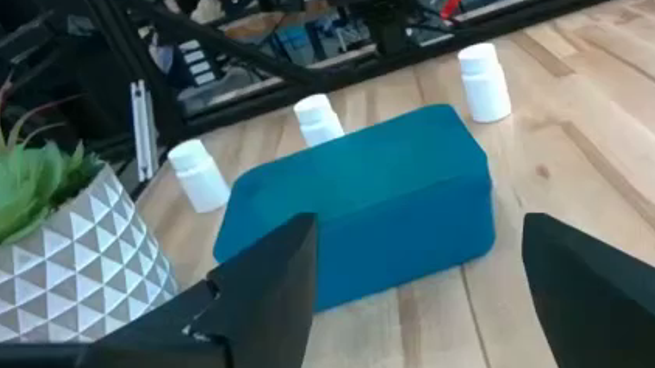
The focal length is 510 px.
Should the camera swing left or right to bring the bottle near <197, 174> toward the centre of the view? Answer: left
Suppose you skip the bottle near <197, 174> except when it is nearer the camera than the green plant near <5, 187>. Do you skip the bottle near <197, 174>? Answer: yes
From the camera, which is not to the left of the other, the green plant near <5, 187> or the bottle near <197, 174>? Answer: the bottle
